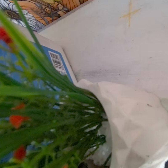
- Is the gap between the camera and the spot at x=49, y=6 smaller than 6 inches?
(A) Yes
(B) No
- (B)
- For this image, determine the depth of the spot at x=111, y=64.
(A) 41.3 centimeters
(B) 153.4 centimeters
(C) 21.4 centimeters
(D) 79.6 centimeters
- (C)
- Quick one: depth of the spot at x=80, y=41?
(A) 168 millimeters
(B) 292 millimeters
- (B)
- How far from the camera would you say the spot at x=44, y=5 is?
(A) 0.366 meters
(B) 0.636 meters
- (A)
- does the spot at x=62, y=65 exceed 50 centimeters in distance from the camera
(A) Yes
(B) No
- (B)
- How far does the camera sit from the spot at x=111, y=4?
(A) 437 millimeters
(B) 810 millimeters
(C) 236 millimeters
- (C)
